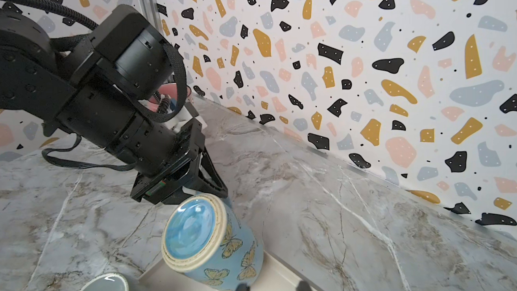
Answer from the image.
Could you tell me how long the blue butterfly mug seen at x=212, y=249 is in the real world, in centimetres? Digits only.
12.4
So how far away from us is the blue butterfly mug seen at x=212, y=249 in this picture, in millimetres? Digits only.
265
